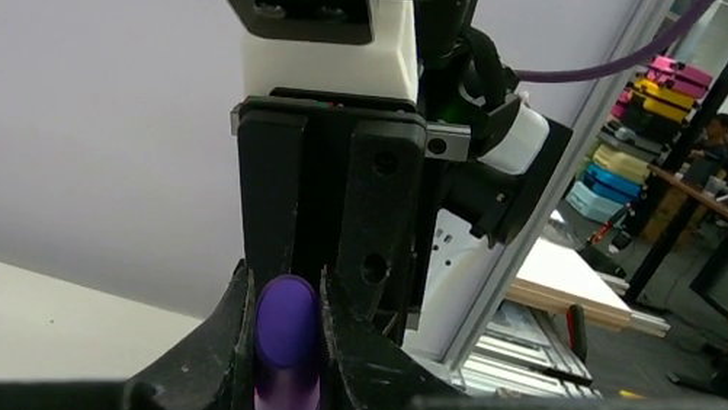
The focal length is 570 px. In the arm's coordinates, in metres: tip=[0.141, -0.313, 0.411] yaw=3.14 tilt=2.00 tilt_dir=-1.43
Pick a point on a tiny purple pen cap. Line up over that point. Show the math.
Tiny purple pen cap: at (288, 394)
Where the gripper would land: below the picture
Error right in the picture: about 0.004 m
Error up in the picture: about -0.028 m (measured in the arm's xy plane; from this camera angle, the point appears above the landing spot)
Picture right, in the arm's axes = (cos(yaw), sin(yaw)) = (cos(3.14), sin(3.14)) = (-1.000, 0.002)
Picture up, in the arm's axes = (-sin(yaw), cos(yaw)) = (-0.002, -1.000)
Move = error right * picture right + error up * picture up = 0.004 * (-1.000, 0.002) + (-0.028) * (-0.002, -1.000) = (-0.004, 0.028) m
Target = tip + move = (0.141, -0.313) + (-0.004, 0.028) = (0.137, -0.285) m
Length of the move = sqrt((-0.004)^2 + 0.028^2) = 0.028 m
Lined up before moving (within 0.02 m)? 0.028 >= 0.02, so no
